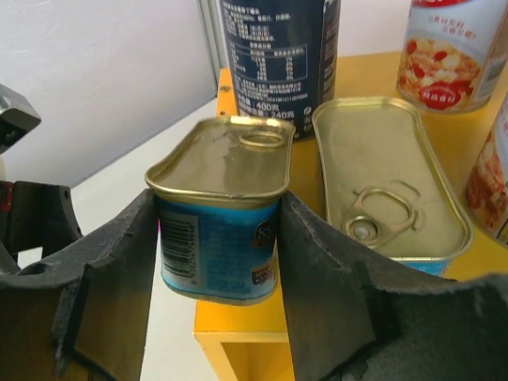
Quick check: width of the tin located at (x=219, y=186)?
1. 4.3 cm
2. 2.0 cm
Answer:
1. 4.3 cm
